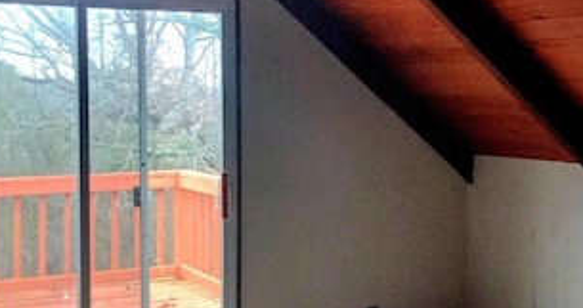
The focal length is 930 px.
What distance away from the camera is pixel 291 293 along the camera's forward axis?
5015 mm

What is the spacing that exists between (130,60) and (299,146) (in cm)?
101

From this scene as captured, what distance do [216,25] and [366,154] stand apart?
1.10 metres

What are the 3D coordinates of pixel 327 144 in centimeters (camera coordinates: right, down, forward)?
(20, -5, 507)

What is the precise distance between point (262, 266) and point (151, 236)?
61 centimetres

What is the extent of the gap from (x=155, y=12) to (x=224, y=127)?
0.68 metres

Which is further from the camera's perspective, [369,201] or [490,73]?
[369,201]

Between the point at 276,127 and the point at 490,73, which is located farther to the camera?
the point at 276,127

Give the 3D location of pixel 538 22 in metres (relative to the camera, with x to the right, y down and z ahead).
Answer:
(0.98, -0.52, 3.67)

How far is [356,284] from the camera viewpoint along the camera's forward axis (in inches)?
204

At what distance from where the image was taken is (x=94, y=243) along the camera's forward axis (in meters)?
4.60

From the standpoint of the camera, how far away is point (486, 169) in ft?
17.4

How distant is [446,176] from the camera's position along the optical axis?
17.7 ft

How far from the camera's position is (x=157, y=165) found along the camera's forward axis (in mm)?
4731

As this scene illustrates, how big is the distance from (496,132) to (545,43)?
3.87ft

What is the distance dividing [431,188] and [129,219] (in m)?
1.76

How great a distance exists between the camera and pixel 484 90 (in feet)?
14.7

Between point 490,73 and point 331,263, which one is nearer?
point 490,73

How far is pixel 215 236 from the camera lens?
488 cm

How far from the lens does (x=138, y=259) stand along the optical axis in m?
4.70

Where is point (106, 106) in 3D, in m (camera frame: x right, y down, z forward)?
(-0.91, -0.24, 4.57)
